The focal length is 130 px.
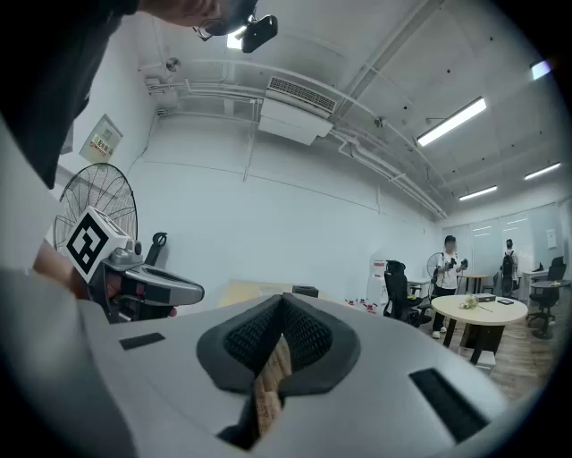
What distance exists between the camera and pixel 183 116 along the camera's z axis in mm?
1486

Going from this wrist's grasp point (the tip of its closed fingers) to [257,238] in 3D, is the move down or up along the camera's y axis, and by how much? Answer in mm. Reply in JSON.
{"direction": "down", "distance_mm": 102}

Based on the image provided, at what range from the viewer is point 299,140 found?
1.870m

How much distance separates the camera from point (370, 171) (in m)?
2.593

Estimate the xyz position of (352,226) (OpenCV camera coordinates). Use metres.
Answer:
(1.117, 0.016, 2.121)

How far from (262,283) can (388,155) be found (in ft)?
10.002

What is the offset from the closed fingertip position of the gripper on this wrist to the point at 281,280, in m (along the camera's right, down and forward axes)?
(-0.040, 0.633, 1.517)

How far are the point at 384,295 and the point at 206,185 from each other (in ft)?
10.224

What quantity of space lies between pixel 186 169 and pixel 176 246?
1.019 meters

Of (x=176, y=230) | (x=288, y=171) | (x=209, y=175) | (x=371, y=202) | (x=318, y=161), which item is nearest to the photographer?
(x=176, y=230)

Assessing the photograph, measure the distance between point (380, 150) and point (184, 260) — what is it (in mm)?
3513

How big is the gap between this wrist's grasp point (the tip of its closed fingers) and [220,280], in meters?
1.614

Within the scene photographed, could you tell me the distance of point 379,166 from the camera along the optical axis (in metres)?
2.018

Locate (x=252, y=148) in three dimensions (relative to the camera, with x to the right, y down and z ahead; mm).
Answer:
(-501, -1160, 1847)

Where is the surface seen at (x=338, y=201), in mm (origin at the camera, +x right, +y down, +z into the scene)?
(865, -397, 2122)

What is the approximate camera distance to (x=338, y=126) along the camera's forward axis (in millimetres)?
1654

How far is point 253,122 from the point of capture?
5.661 ft

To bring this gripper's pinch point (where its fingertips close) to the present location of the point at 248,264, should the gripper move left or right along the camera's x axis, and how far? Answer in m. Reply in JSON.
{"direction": "left", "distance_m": 0.432}

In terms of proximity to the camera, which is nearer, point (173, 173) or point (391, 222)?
point (173, 173)

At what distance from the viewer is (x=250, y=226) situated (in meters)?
1.635

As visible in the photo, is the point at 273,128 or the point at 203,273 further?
the point at 273,128

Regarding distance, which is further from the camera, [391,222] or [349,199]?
[391,222]

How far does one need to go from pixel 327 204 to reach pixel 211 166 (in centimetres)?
177.9

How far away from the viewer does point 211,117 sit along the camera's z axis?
1.638m

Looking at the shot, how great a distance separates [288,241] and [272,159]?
48.81 inches

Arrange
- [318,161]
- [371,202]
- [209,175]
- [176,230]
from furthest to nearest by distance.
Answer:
[371,202] > [318,161] > [209,175] > [176,230]

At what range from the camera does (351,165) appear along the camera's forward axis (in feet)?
7.949
